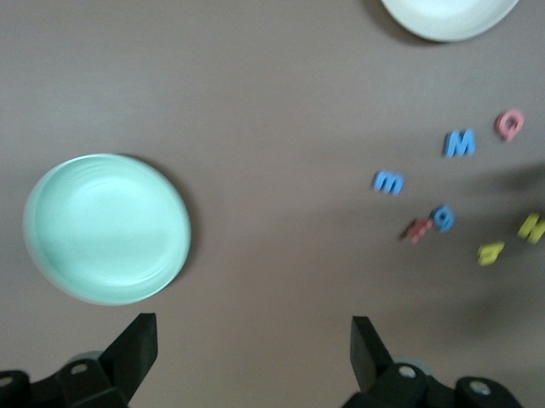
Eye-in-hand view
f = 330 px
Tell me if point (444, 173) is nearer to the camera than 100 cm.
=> Yes.
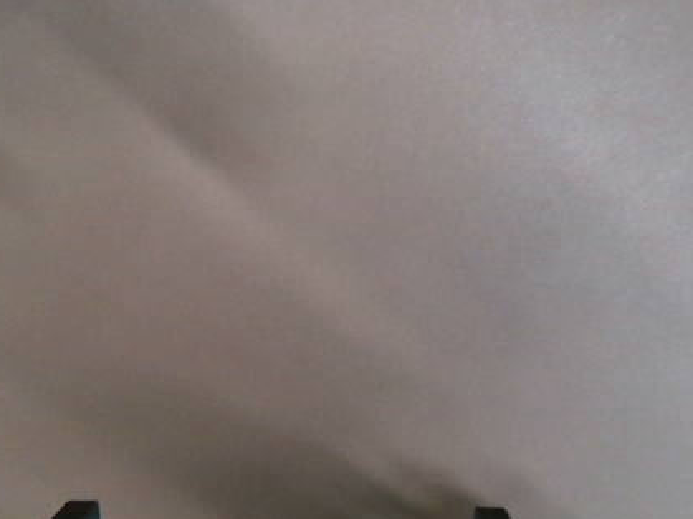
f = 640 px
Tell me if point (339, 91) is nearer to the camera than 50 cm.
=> Yes.
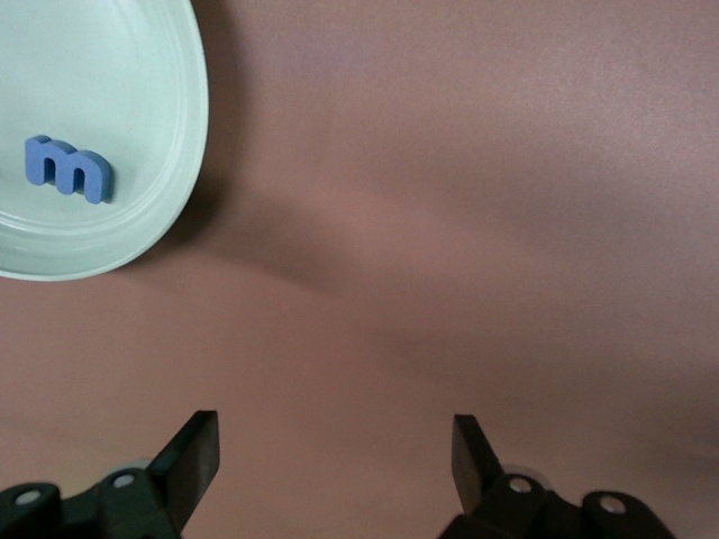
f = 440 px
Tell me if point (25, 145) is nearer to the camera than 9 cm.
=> No.
